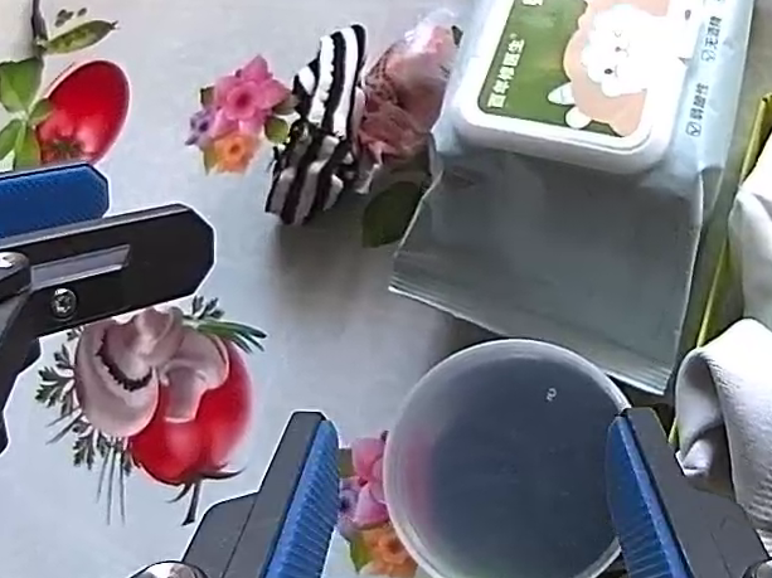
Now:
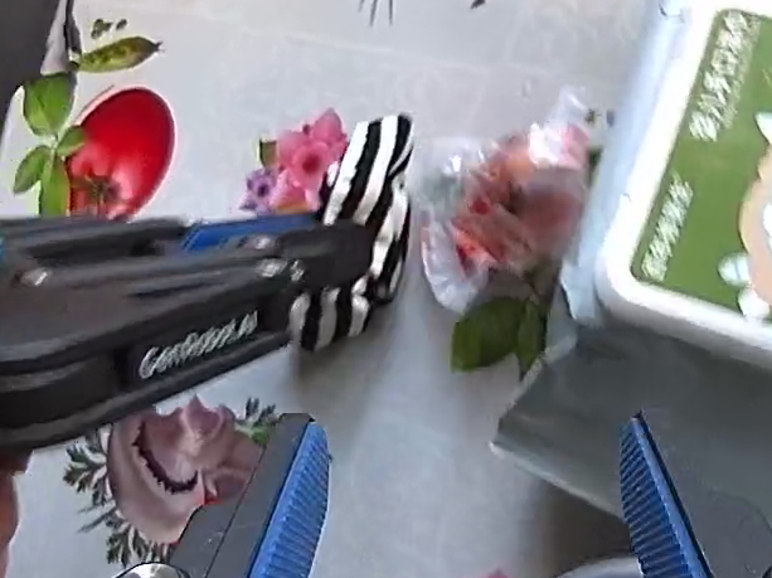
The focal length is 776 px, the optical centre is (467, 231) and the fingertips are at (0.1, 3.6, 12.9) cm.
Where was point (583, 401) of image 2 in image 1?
[457, 232]
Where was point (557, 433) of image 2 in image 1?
[439, 266]
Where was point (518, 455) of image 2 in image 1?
[410, 292]
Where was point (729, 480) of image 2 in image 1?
[585, 284]
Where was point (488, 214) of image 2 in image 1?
[381, 111]
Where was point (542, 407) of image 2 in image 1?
[424, 243]
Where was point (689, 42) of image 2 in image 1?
out of view
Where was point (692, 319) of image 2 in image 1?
[528, 134]
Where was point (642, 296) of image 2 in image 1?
[487, 122]
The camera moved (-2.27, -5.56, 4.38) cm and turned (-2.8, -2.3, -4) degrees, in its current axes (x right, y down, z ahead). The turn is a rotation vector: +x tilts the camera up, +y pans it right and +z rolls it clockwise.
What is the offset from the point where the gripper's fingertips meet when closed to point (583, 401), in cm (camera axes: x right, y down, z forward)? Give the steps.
Same point in image 1: (457, 232)
Lens distortion: small
Without the rotation = (457, 232) rotated by (2.8, 2.3, 4) degrees = (489, 194)
Disparity in y = 194 - 401 = -207 px
Pixels from centre = 194 - 231 = -37 px
Depth = (focal length * move down - pixels from centre * move ahead) / disparity = (776 * (-5.56) - (-37) * 4.38) / (-207) = (-4314.56 - (-162.06)) / (-207) = -4152.5 / (-207) = 20.1 cm
Right of the camera ~ 3.1 cm
Down from the camera ~ 4.5 cm
From the fingertips = (right, down, depth) - fingertips = (3.1, 4.5, 20.1) - (0.1, 3.6, 12.9) = (3.0, 0.9, 7.2) cm
Between the fingers? no
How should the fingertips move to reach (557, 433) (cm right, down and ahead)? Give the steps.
Same point in image 1: (439, 266)
Lens distortion: small
Without the rotation = (439, 266) rotated by (2.8, 2.3, 4) degrees = (469, 227)
Disparity in y = 227 - 433 = -206 px
Pixels from centre = 227 - 231 = -4 px
Depth = (focal length * move down - pixels from centre * move ahead) / disparity = (776 * (-5.56) - (-4) * 4.38) / (-206) = (-4314.56 - (-17.52)) / (-206) = -4297.04 / (-206) = 20.9 cm
Right of the camera ~ 2.5 cm
Down from the camera ~ 5.6 cm
From the fingertips = (right, down, depth) - fingertips = (2.5, 5.6, 20.9) - (0.1, 3.6, 12.9) = (2.4, 2.0, 8.0) cm
Between the fingers? no
